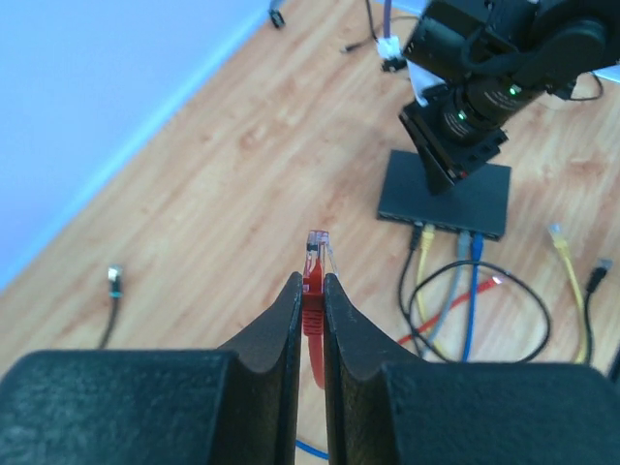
### Which object, point <251, 306> or point <552, 31>, has more distance to the camera? Answer in a sentence.
Point <251, 306> is more distant.

### is point <594, 62> closer than 0.48m to the camera
Yes

### Depth reading at point <499, 82>? A rough figure will do. Answer in a sentence.
It's about 0.30m away.

### Which of the two, point <199, 61> or point <468, 282>, is further from the camera? Tell me briefly.
Point <199, 61>, by depth.

### What's the distance from my viewpoint to point <360, 344>? A rough figure will do. Tell me briefly.
Depth: 0.08m.

### Judging from the image, how far is point <251, 306> from point <552, 31>? A rough figure will do. Tell me briefly.
Roughly 0.41m in a straight line.

